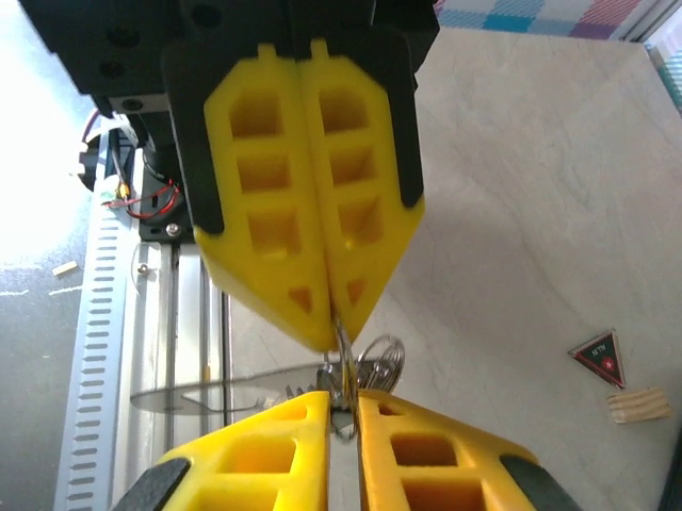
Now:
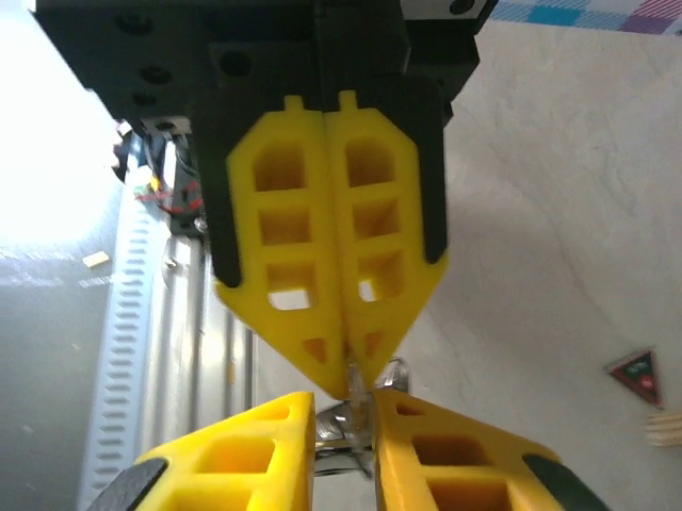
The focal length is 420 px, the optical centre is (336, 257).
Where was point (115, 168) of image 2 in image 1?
[81, 176]
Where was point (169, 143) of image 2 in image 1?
[137, 150]
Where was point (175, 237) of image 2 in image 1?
[145, 243]
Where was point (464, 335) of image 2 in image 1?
[435, 328]
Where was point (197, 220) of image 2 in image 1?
[168, 226]
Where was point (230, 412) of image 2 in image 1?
[207, 414]
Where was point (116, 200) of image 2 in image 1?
[85, 209]
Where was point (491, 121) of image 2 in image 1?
[453, 123]
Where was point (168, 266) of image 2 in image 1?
[139, 271]
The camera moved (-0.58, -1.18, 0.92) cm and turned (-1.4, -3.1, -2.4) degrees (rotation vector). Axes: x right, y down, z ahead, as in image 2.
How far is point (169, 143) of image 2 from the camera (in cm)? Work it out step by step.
Same point in image 1: (137, 150)
Lens distortion: small
Corrected for the turn = (137, 150) rotated by (1.4, 3.1, 2.4) degrees = (168, 134)
Disparity in y = 134 - 143 = -9 px, too small to triangulate
Depth ≈ 46.3 cm
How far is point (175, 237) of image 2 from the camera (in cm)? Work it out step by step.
Same point in image 1: (145, 243)
Lens distortion: small
Corrected for the turn = (145, 243) rotated by (1.4, 3.1, 2.4) degrees = (172, 226)
Disparity in y = 226 - 237 = -11 px
Pixels from centre = 226 - 257 = -31 px
Depth = (focal length × move down - pixels from centre × move ahead) / disparity = (420 × (-1.18) - (-31) × 0.92) / (-11) = (-495.6 - (-28.52)) / (-11) = -467.08 / (-11) = 42.5 cm
